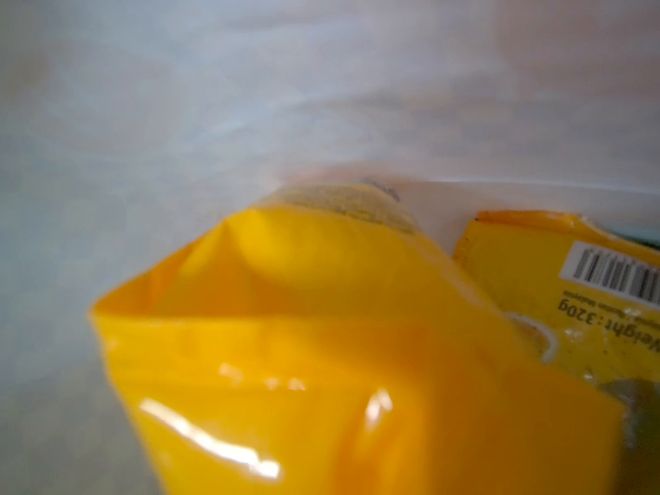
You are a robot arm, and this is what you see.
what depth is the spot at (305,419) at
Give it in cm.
6.1
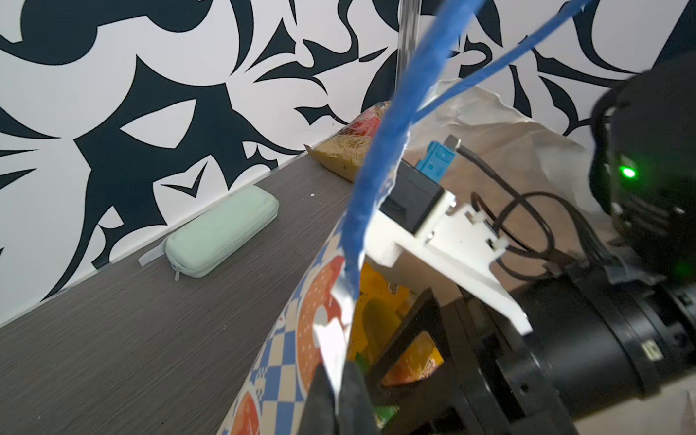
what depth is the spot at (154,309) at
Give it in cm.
44.0
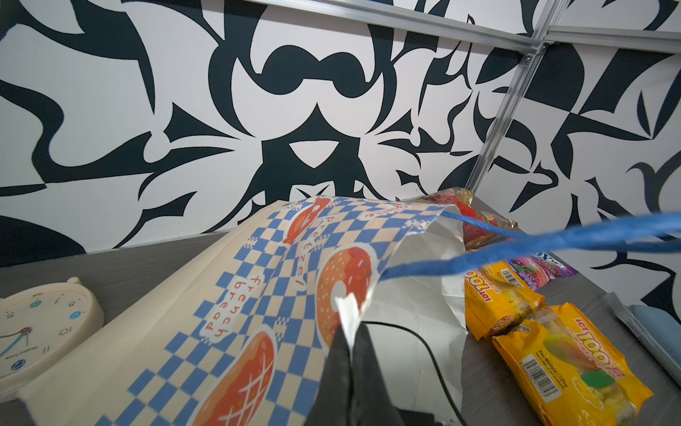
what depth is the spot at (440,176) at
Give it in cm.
78.7
